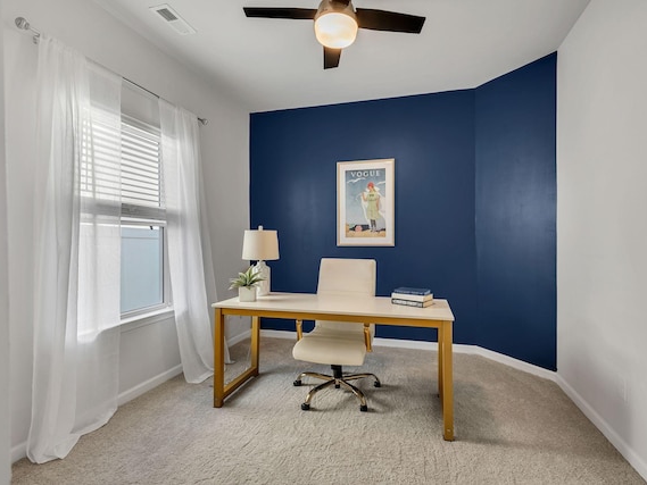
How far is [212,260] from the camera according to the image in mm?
3307

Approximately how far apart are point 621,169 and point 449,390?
5.31 feet

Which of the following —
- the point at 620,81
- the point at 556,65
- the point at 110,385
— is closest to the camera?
the point at 620,81

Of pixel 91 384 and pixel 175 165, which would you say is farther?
pixel 175 165

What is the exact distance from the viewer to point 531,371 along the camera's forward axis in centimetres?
292

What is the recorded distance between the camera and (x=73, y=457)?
6.12 ft

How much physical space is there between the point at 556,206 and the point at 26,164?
3724 millimetres

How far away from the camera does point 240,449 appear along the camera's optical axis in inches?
75.8

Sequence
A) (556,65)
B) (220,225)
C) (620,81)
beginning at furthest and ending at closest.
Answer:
(220,225) → (556,65) → (620,81)

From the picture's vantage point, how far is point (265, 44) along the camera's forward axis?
8.93 feet

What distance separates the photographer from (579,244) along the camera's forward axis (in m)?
2.38

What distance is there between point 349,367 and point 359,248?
1.34 metres

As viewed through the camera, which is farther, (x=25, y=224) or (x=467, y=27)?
(x=467, y=27)

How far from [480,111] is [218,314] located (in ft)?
10.4

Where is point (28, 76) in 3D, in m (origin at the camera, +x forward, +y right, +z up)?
(1.91, -1.65, 0.93)

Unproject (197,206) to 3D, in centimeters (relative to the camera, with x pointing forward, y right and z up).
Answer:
(302, -113, 33)

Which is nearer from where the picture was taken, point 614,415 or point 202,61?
point 614,415

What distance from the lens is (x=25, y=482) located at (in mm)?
1676

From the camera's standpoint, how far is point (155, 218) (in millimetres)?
2820

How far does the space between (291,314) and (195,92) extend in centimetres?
239

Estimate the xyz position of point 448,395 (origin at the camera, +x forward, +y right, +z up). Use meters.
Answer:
(1.98, 0.75, -0.92)

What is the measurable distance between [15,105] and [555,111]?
3.76 m

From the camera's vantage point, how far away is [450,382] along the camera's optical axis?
6.50 feet
